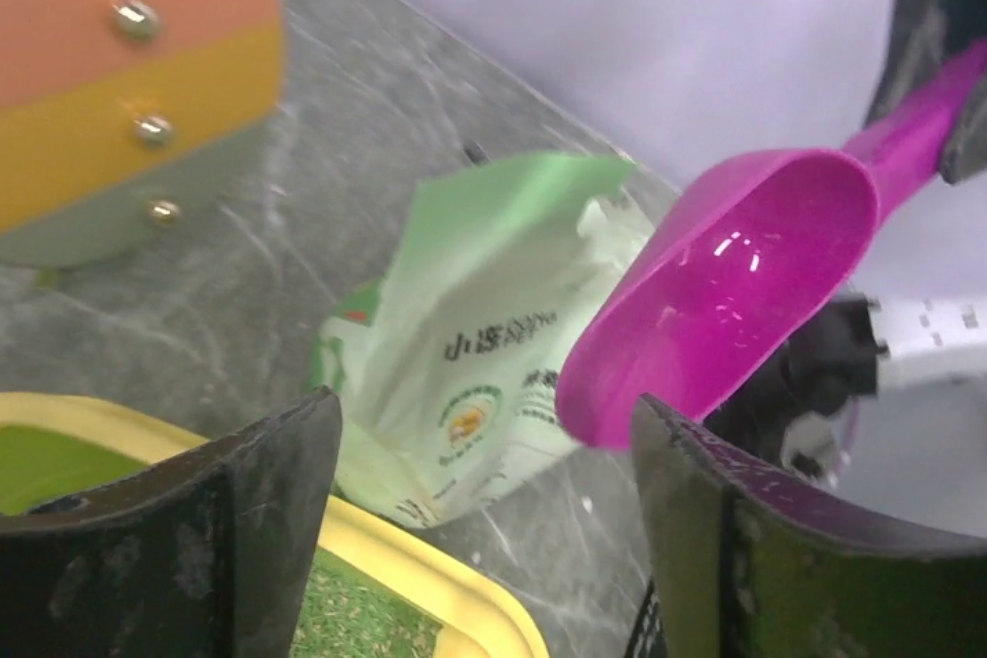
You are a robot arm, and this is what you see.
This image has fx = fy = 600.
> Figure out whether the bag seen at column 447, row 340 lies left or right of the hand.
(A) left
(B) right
(A)
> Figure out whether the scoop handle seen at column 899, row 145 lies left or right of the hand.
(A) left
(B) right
(B)
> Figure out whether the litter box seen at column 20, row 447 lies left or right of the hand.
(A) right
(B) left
(B)
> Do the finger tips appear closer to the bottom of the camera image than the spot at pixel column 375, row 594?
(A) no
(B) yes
(A)
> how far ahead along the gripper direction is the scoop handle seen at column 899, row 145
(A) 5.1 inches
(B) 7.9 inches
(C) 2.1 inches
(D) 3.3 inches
(D)
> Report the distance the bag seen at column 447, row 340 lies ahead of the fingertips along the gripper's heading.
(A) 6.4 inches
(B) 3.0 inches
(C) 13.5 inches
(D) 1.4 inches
(B)
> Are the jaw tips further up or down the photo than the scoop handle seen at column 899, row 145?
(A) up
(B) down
(B)
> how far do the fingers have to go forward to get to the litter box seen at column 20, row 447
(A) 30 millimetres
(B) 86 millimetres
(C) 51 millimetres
(C)
